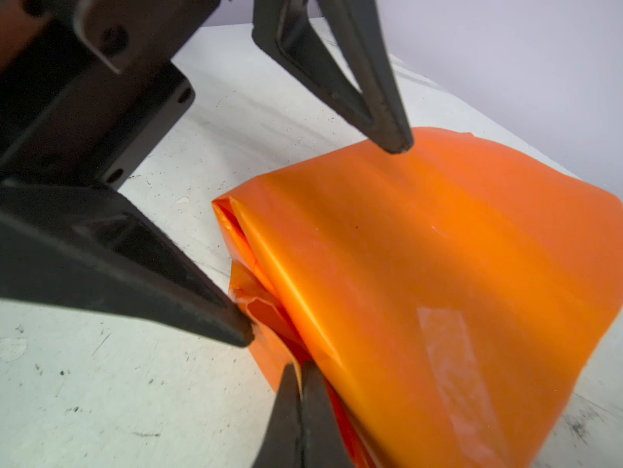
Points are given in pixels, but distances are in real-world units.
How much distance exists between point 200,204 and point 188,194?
0.050ft

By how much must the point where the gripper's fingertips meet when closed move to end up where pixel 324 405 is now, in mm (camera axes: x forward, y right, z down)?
(-22, 8, -4)

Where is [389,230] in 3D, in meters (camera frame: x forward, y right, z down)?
(0.124, 0.036, -0.002)

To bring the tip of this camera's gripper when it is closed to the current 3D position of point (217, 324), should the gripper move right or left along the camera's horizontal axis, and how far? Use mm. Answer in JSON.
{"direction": "left", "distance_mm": 25}

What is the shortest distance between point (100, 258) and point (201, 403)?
0.114 m

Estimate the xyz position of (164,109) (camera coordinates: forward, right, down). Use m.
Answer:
(0.095, -0.055, -0.043)

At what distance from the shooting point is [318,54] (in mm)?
107

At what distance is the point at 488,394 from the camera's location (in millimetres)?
95

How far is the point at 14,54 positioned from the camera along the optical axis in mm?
53

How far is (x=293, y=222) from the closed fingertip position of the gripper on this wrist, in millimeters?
55

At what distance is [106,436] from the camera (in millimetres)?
128

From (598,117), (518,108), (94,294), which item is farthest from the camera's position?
(518,108)

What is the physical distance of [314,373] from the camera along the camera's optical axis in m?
0.088

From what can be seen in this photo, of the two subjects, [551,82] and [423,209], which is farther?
[551,82]

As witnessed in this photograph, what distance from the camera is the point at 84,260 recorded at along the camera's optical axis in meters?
0.059

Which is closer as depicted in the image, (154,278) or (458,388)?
(154,278)

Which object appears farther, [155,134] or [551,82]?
[551,82]

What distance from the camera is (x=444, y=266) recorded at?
121mm

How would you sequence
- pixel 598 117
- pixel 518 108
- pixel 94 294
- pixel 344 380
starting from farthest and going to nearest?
pixel 518 108
pixel 598 117
pixel 344 380
pixel 94 294

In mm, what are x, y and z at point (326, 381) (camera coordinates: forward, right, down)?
(87, 5, 45)

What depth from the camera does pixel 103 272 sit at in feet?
0.201

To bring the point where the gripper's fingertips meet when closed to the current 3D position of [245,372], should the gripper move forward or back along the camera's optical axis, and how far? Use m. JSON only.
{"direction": "forward", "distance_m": 0.058}

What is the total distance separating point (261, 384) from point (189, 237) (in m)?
0.112

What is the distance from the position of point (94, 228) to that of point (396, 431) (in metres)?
0.103

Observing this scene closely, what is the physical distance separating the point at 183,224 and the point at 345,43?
0.174 metres

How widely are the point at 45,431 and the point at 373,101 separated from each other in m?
0.204

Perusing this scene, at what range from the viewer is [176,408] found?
0.456 ft
